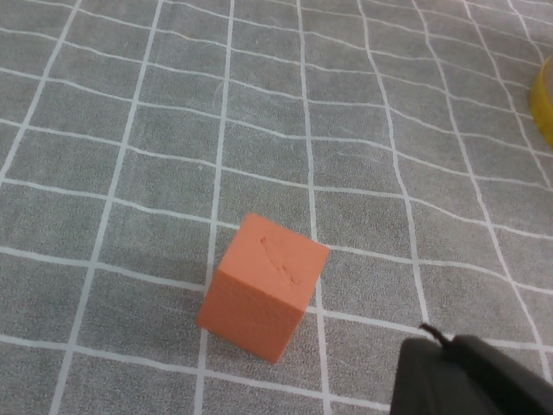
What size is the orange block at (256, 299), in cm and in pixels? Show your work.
Physical size ≈ 4.7 cm
Edges: (235, 344), (290, 230)
Apparent size = √((290 − 235)² + (344 − 230)²) = 127 px
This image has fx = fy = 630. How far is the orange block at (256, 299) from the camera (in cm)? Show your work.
Distance from the camera = focal length × physical size / apparent size = 630 × 4.7 / 127 = 23.3 cm
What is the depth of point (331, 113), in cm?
36.3
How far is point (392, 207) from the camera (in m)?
0.317
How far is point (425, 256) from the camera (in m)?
0.298
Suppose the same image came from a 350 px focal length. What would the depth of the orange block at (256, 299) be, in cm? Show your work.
Distance from the camera = focal length × physical size / apparent size = 350 × 4.7 / 127 = 13.0 cm
